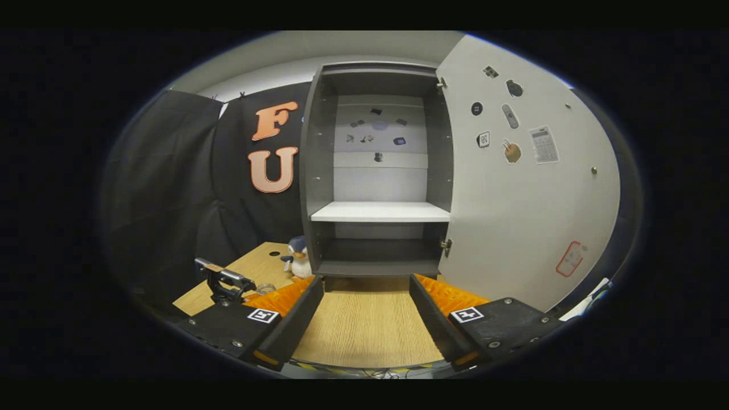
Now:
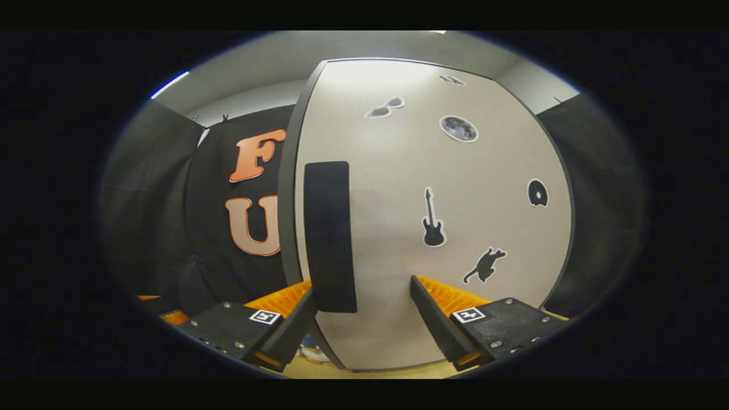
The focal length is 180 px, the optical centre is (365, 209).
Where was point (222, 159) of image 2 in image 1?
[244, 124]
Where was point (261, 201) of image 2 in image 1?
[277, 152]
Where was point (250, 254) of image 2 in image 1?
[265, 193]
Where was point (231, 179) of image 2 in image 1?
[253, 138]
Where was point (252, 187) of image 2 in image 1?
[270, 143]
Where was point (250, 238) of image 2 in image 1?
[266, 180]
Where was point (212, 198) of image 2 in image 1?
[235, 154]
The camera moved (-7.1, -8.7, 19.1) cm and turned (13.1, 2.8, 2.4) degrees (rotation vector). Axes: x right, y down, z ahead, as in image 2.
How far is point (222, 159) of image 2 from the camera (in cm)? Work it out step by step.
Match in image 1: (244, 124)
Lens distortion: too large to triangulate
Depth by eye ≈ 72.6 cm
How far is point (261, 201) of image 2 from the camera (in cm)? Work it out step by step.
Match in image 1: (277, 152)
Lens distortion: too large to triangulate
Depth by eye ≈ 71.3 cm
